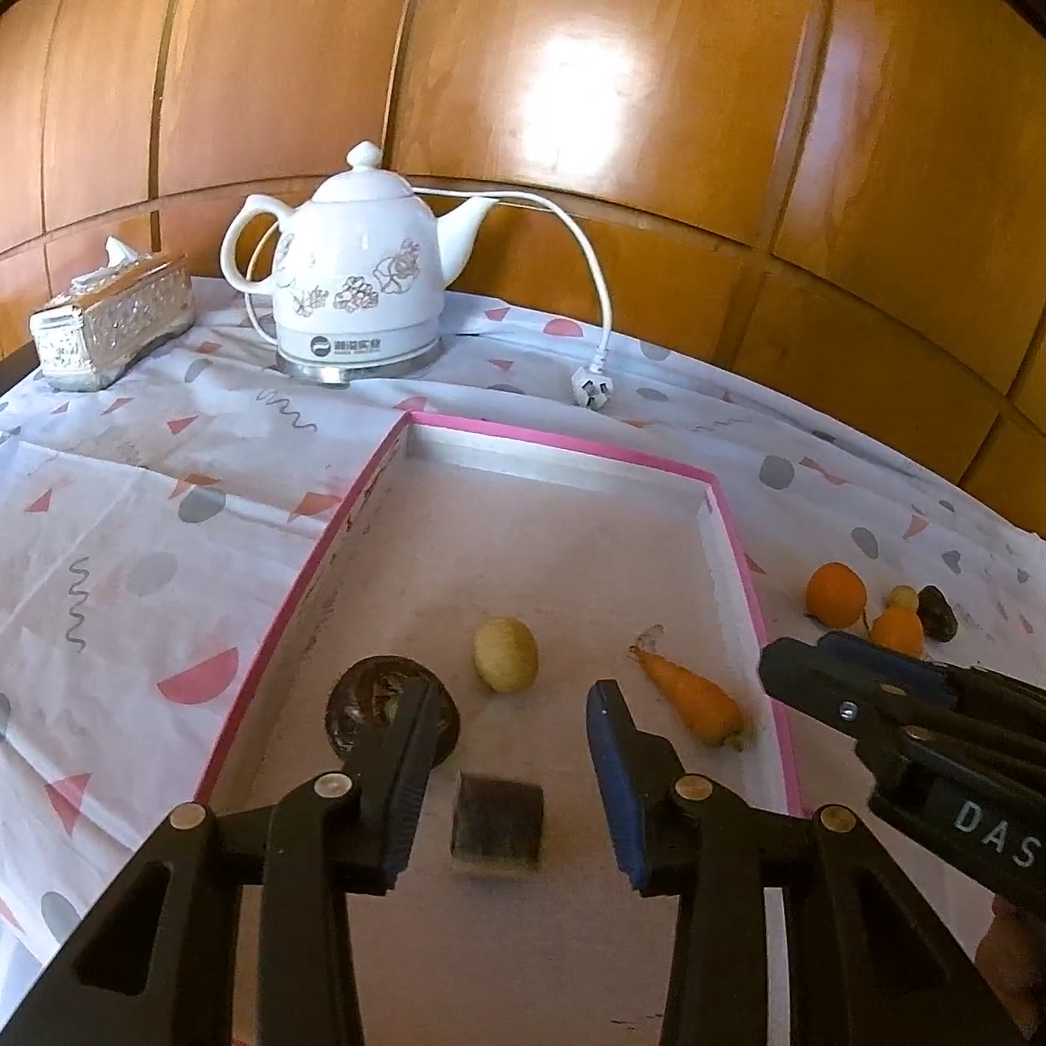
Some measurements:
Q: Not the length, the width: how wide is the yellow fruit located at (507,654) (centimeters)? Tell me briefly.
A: Approximately 2.5 cm.
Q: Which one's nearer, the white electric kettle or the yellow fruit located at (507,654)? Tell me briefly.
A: the yellow fruit
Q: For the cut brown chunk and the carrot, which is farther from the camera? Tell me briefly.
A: The carrot.
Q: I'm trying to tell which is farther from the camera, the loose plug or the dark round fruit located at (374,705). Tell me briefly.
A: The loose plug sits farther back.
